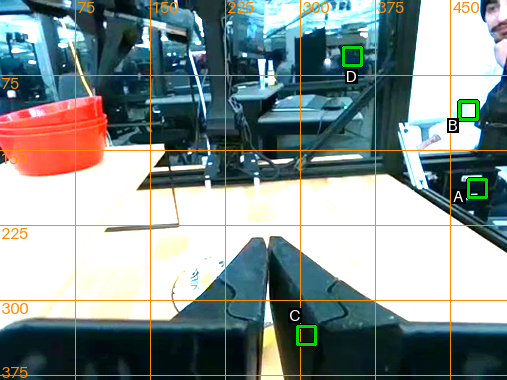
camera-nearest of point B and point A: point A
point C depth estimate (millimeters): 65
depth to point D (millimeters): 2903
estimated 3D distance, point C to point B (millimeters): 1628
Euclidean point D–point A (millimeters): 2367
